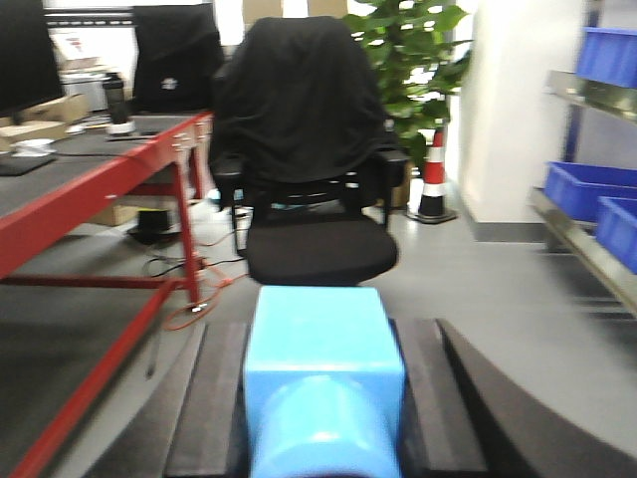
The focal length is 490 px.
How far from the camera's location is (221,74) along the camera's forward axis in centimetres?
174.5

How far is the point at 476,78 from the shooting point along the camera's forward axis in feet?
8.232

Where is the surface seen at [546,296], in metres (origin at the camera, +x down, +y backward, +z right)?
(0.294, -2.029, 0.927)

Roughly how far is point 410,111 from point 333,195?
3.177ft

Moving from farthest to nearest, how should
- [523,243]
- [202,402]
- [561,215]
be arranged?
[523,243]
[561,215]
[202,402]

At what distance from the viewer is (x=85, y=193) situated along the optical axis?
1283 millimetres

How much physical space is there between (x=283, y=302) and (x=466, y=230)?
8.825ft

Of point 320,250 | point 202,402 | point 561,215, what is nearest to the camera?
point 202,402

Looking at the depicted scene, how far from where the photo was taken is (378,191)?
179.9 cm

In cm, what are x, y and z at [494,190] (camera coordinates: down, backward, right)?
(-15.8, -238.7, 84.3)

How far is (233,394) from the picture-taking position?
0.086m

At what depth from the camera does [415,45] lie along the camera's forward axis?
249.4 cm

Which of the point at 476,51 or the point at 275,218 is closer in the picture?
the point at 275,218

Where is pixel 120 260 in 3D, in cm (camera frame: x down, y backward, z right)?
(18.2, -246.9, -97.5)

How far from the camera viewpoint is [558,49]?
209.0 cm

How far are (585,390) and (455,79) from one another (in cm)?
172.6

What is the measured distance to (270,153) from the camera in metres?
1.755

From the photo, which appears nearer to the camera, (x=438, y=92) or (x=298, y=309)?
(x=298, y=309)

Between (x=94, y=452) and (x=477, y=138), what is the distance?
6.800 feet

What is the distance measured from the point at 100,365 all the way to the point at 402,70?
197.3 centimetres

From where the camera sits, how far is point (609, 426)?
1394 millimetres

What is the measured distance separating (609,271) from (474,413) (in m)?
1.777

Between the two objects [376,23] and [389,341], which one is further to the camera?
[376,23]
